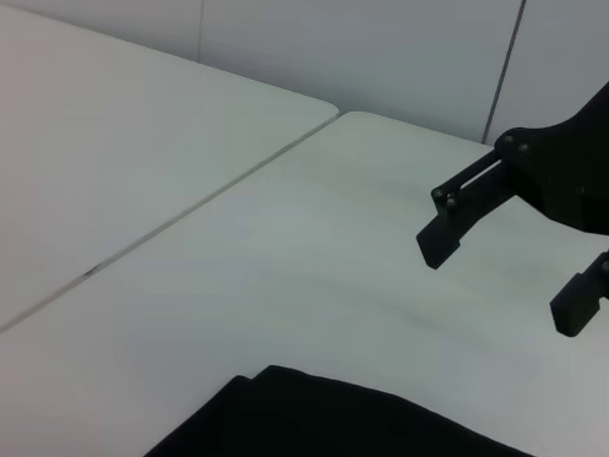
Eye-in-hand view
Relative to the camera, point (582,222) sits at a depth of 37.4 cm.
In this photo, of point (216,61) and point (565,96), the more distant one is point (216,61).
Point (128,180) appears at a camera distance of 63.8 cm.
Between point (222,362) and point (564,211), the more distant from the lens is point (222,362).
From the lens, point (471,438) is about 41.4 cm away.
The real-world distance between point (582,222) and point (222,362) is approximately 21.5 cm.
